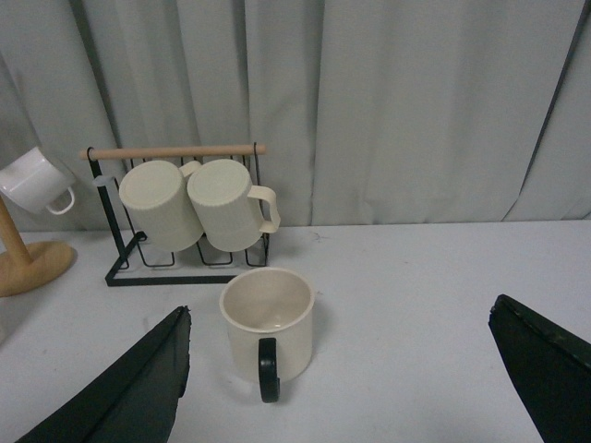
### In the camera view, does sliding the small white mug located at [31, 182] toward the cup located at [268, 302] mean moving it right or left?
right

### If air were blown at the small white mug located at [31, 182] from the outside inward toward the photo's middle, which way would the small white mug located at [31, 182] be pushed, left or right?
right

